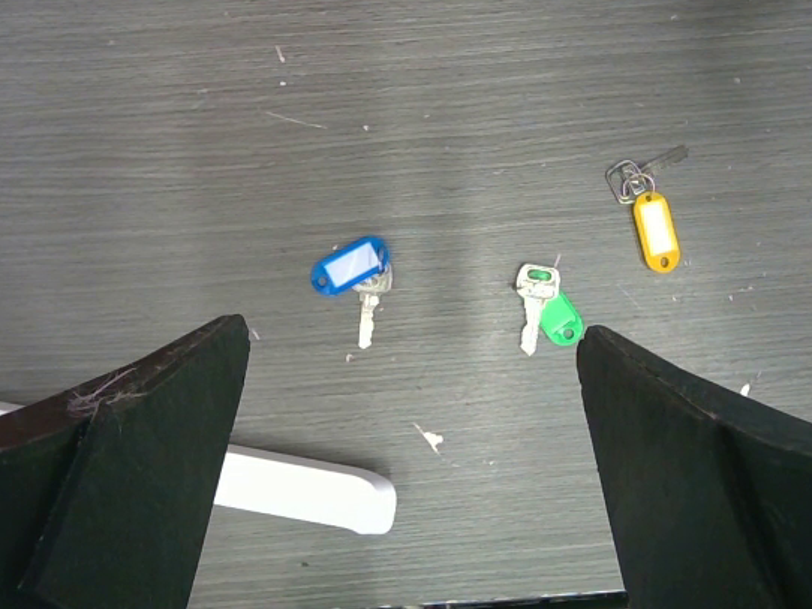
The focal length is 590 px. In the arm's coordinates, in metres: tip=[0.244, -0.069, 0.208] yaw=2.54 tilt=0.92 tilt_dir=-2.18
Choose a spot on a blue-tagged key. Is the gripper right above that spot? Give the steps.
Blue-tagged key: pixel (361, 261)
Spot straight below the gripper: (413, 304)
Error right in the picture ≈ -0.030 m
Error up in the picture ≈ 0.026 m
Picture right, in the arm's axes = (cos(yaw), sin(yaw)) = (cos(2.54), sin(2.54)) = (-0.824, 0.566)
Picture up, in the arm's axes = (-sin(yaw), cos(yaw)) = (-0.566, -0.824)
Move = error right · picture right + error up · picture up = -0.030 · (-0.824, 0.566) + 0.026 · (-0.566, -0.824) = (0.010, -0.038) m
New position = tip + move = (0.244, -0.069) + (0.010, -0.038) = (0.254, -0.107) m
Distance to move = √(0.010² + (-0.038)²) = 0.039 m
Lined up (within 0.02 m)? 0.039 ≥ 0.02, so no
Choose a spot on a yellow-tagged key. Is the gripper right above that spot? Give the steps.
Yellow-tagged key: pixel (650, 210)
Spot straight below the gripper: (413, 304)
Error right in the picture ≈ 0.139 m
Error up in the picture ≈ 0.057 m
Picture right, in the arm's axes = (cos(yaw), sin(yaw)) = (cos(2.54), sin(2.54)) = (-0.824, 0.566)
Picture up, in the arm's axes = (-sin(yaw), cos(yaw)) = (-0.566, -0.824)
Move = error right · picture right + error up · picture up = 0.139 · (-0.824, 0.566) + 0.057 · (-0.566, -0.824) = (-0.147, 0.032) m
New position = tip + move = (0.244, -0.069) + (-0.147, 0.032) = (0.097, -0.037) m
Distance to move = √((-0.147)² + 0.032²) = 0.150 m
Lined up (within 0.02 m)? 0.150 ≥ 0.02, so no
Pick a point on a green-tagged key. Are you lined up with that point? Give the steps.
Green-tagged key: pixel (561, 322)
Spot straight below the gripper: (413, 304)
Error right in the picture ≈ 0.087 m
Error up in the picture ≈ -0.009 m
Picture right, in the arm's axes = (cos(yaw), sin(yaw)) = (cos(2.54), sin(2.54)) = (-0.824, 0.566)
Picture up, in the arm's axes = (-sin(yaw), cos(yaw)) = (-0.566, -0.824)
Move = error right · picture right + error up · picture up = 0.087 · (-0.824, 0.566) + (-0.009) · (-0.566, -0.824) = (-0.067, 0.057) m
New position = tip + move = (0.244, -0.069) + (-0.067, 0.057) = (0.177, -0.012) m
Distance to move = √((-0.067)² + 0.057²) = 0.088 m
Lined up (within 0.02 m)? 0.088 ≥ 0.02, so no
